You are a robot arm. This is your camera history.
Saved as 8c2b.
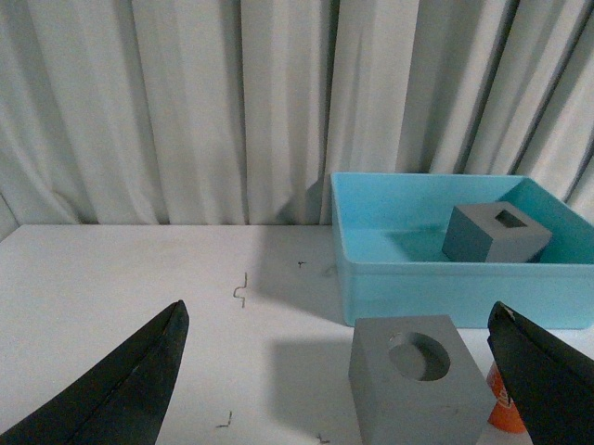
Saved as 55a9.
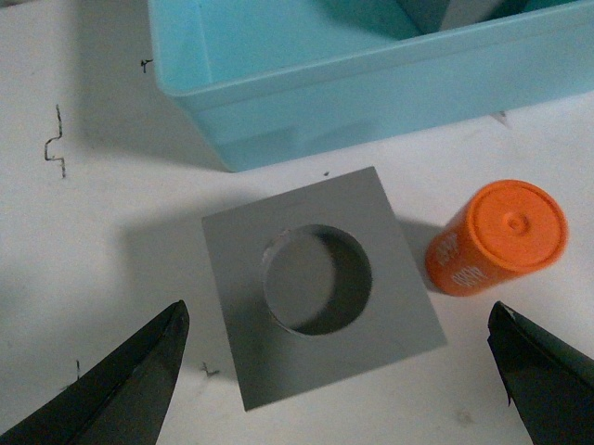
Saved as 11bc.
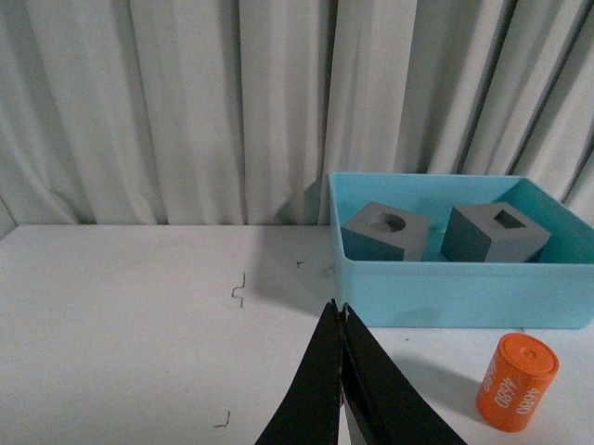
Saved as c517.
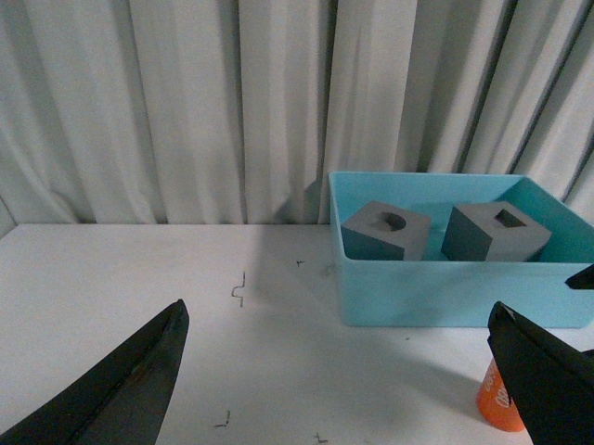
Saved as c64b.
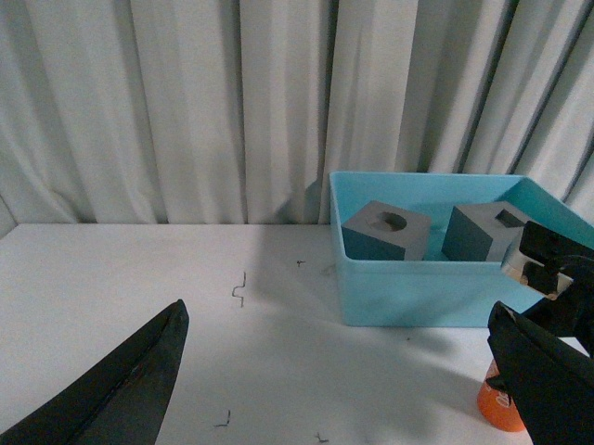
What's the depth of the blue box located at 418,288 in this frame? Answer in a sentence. I'd say 15.7 inches.
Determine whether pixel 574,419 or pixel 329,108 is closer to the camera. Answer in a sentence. The closer one is pixel 574,419.
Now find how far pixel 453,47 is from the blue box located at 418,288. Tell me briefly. approx 13.0 inches
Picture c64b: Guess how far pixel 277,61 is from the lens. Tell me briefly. Estimated at 18.7 inches.
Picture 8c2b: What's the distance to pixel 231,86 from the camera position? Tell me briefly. Maybe 19.9 inches.
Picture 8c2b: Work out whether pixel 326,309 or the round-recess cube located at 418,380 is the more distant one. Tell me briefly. Pixel 326,309, I'd say.
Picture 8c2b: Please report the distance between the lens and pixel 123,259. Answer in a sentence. I'd say 21.6 inches.
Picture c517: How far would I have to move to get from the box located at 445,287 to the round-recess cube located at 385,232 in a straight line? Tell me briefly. About 3.9 inches apart.
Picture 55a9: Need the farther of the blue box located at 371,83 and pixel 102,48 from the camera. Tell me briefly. pixel 102,48
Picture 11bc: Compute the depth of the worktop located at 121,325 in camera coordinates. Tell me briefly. About 17.4 inches.
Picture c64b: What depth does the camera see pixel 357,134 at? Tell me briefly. About 21.0 inches.
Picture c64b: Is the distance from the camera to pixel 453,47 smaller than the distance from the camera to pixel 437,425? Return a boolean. False
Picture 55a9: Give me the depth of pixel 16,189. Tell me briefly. Maybe 11.3 inches.
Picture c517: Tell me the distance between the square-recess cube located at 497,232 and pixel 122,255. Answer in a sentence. My estimate is 20.7 inches.
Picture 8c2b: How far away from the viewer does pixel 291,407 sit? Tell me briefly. Approximately 13.9 inches.
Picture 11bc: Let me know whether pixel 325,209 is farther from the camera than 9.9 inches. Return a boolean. True
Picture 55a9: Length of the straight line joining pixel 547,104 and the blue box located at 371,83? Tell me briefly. Approximately 6.7 inches.
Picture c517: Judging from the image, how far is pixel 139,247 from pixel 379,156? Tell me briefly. Around 15.5 inches.
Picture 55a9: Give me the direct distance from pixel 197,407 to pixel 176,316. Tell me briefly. Just about 6.5 inches.
